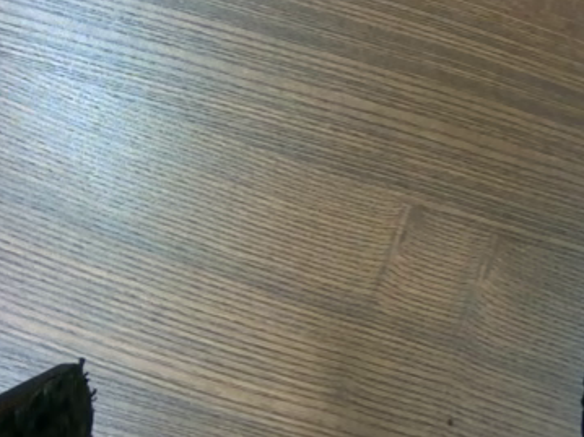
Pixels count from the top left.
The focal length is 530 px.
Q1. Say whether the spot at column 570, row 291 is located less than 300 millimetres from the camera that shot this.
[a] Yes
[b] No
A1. a

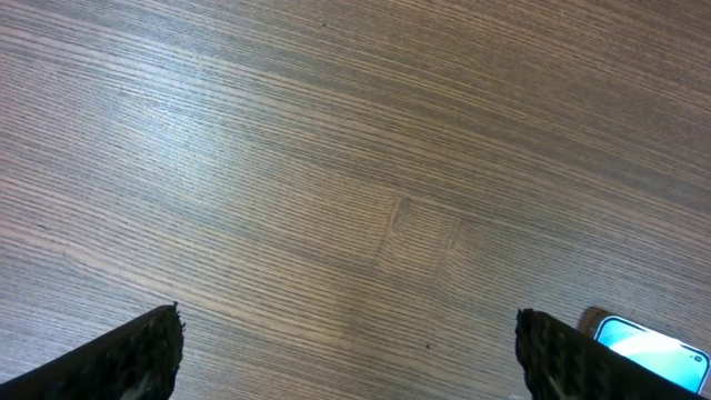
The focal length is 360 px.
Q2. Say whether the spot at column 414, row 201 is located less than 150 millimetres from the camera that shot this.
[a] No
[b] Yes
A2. a

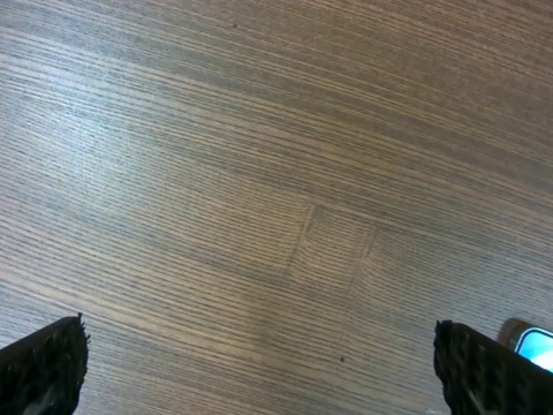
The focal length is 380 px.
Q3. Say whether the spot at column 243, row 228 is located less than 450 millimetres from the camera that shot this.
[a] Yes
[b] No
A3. a

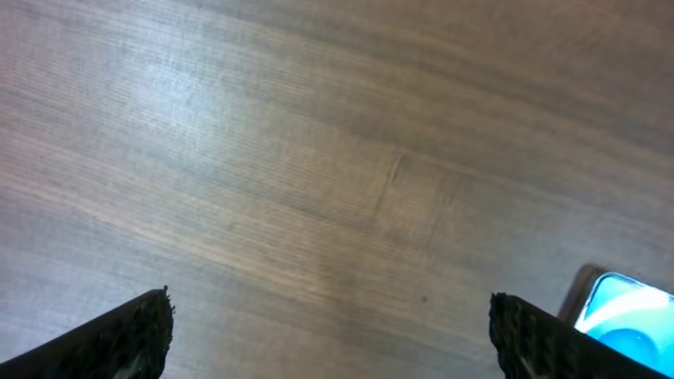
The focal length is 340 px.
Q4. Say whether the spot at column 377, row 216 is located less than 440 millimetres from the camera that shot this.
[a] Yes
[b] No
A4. a

